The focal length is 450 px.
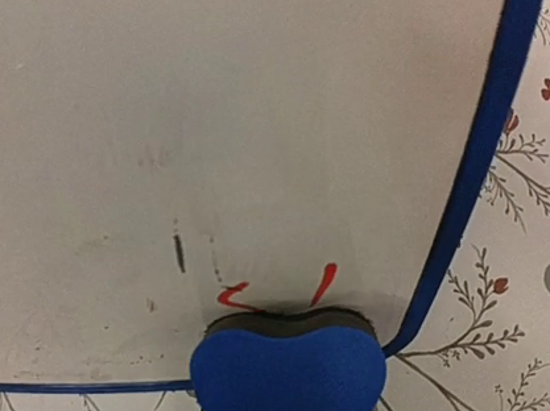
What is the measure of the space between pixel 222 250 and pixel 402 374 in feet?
0.32

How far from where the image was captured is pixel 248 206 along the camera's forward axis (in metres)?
0.07

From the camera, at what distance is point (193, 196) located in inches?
2.74

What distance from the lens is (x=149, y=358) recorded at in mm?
113

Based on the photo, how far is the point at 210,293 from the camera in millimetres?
89

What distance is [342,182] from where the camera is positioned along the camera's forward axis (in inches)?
2.73

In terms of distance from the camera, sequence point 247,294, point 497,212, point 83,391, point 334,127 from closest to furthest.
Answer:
point 334,127 < point 247,294 < point 83,391 < point 497,212

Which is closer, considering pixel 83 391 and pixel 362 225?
pixel 362 225

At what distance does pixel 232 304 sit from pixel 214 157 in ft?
0.13

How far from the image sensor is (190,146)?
0.06 m

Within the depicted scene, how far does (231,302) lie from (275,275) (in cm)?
1.3

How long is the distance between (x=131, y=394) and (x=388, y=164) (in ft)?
0.40

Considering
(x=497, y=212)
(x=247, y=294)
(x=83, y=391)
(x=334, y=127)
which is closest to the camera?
(x=334, y=127)

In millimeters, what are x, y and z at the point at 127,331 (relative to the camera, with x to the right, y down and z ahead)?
(-35, 30, 100)

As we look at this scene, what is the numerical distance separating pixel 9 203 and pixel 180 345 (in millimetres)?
57

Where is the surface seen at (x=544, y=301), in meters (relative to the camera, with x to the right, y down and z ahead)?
(0.106, 0.038, 0.153)

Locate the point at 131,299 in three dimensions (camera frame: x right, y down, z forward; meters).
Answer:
(-0.030, 0.020, 0.089)

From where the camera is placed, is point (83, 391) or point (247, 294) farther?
point (83, 391)

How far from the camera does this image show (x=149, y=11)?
4.8cm

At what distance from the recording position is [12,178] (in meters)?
0.06

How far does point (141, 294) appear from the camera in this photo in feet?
0.29

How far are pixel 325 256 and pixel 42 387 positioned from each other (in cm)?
11.9
